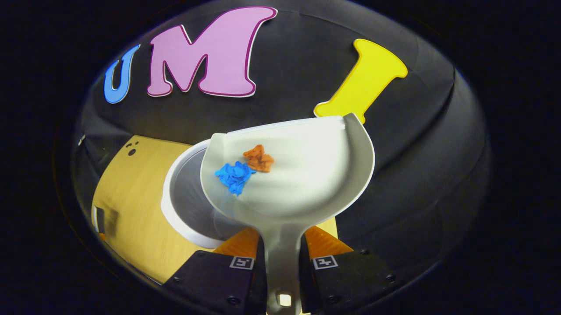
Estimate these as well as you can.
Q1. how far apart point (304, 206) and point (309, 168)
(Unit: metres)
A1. approx 0.050 m

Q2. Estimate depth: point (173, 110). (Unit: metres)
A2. Point (173, 110) sits about 0.309 m away.

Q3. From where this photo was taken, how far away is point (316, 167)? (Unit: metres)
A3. Close to 0.159 m.

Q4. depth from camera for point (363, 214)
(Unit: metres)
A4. The camera is 0.556 m from point (363, 214).

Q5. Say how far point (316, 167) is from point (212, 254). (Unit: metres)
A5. I'd say 0.143 m.

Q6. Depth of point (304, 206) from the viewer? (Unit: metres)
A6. Looks like 0.141 m.

